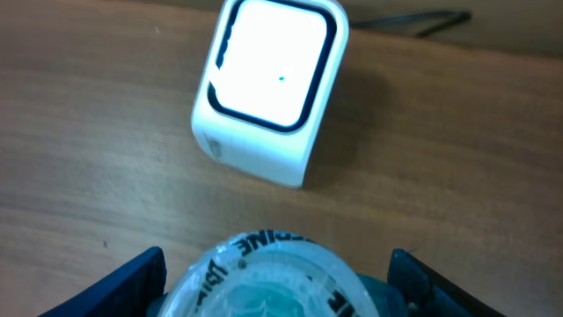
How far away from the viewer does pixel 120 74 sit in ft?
0.959

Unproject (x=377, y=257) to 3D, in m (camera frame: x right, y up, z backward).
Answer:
(0.078, -0.079, -0.225)

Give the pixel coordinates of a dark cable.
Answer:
(449,15)

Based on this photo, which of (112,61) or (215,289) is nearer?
(215,289)

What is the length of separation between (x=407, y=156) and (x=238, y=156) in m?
0.144

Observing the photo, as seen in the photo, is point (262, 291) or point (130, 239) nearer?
point (262, 291)

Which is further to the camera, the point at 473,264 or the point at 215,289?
the point at 473,264

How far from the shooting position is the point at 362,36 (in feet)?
0.925

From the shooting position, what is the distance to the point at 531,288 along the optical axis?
0.211 meters

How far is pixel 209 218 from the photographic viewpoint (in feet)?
0.799

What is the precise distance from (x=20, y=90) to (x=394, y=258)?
38.4 cm

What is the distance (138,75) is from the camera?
290 mm

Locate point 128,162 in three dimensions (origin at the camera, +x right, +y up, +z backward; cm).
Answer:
(-13.9, -0.4, -26.4)

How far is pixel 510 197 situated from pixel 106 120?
0.368 m

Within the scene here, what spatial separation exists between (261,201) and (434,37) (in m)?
0.228

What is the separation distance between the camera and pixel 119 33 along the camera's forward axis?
307 millimetres

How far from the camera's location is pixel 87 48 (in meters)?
0.305

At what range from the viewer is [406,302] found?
8.2cm
